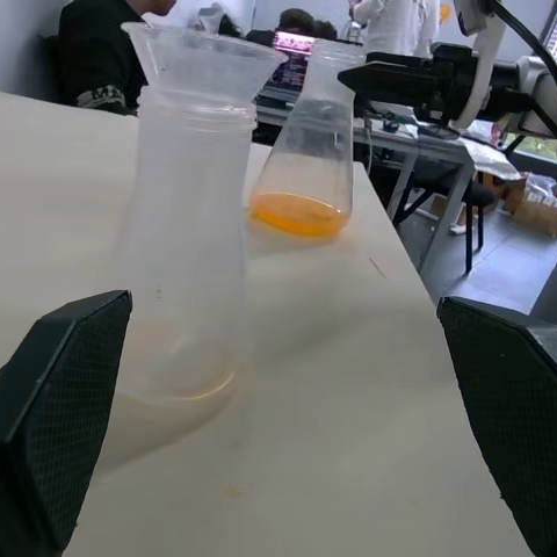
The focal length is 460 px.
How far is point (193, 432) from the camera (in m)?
0.20
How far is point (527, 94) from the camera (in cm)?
35.6
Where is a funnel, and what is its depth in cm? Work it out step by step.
Pixel: (185, 63)
Endpoints: (137, 54), (268, 78)
Size in the image = √((268 - 137)² + (78 - 54)²) = 133 px
Real size ≈ 4.7 cm
Distance = focal length × real size / size in the image = 460 × 4.7 / 133 = 16.3 cm
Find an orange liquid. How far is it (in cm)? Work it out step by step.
Pixel: (298, 215)
Endpoints: (252, 205), (344, 225)
Size in the image = √((344 - 252)² + (225 - 205)²) = 94 px
Real size ≈ 9.2 cm
Distance = focal length × real size / size in the image = 460 × 9.2 / 94 = 45.0 cm
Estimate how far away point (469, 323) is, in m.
0.09
